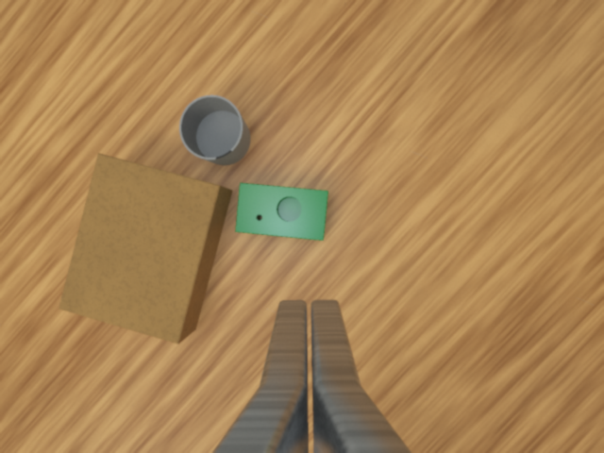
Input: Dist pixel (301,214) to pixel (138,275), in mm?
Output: 117 millimetres
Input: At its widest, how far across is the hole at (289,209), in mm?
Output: 18 millimetres
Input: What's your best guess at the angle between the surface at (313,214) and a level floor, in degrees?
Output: 0 deg
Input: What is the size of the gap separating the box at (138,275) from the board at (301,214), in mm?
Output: 8 millimetres
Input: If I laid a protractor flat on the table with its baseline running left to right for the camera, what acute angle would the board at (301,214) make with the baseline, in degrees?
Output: 5 deg
